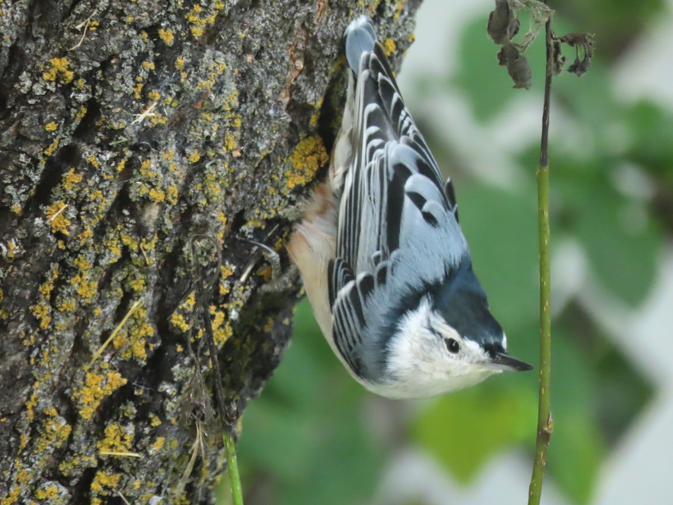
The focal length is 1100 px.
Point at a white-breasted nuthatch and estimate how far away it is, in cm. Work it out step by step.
Location: (392, 250)
Edges: (346, 30), (427, 396)
Span in the image = sqrt((427 - 346)^2 + (396 - 30)^2) = 375 px
Actual span ≈ 13.0 cm
Depth = focal length * actual span / span in the image = 1100 * 13.0 / 375 = 38.1 cm
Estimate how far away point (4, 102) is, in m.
0.298
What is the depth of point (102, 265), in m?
0.316
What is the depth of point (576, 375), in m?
0.453
